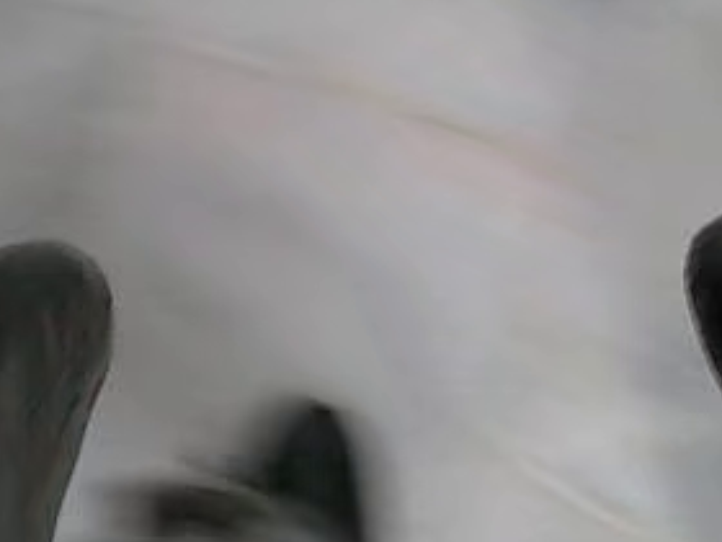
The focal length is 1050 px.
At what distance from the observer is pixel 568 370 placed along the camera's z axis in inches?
22.99

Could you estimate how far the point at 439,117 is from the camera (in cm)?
61.8

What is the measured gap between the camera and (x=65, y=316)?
0.295 ft

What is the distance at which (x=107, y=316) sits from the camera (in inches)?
4.20

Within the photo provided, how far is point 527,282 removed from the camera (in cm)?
58.7

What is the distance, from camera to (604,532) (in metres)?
0.582

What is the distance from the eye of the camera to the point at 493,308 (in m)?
0.591

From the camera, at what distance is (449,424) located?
0.596 m

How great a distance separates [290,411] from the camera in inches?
24.12
